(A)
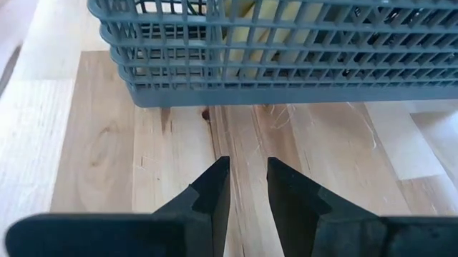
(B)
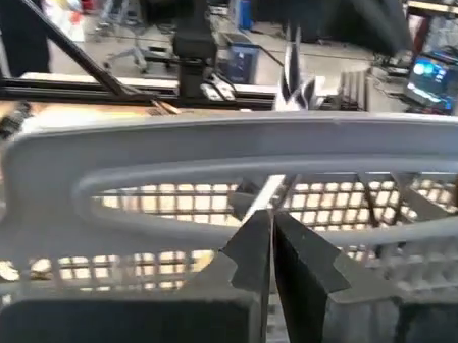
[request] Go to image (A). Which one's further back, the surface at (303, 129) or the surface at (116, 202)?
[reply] The surface at (303, 129).
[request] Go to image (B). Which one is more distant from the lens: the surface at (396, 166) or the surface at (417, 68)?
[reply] The more distant is the surface at (417, 68).
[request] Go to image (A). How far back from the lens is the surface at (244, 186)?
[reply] Depth: 14.9cm.
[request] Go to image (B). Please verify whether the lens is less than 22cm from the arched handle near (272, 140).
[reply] Yep
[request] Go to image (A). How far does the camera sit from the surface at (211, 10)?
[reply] Depth: 10.7cm.
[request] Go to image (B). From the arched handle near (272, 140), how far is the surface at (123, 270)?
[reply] I get 7.5cm.
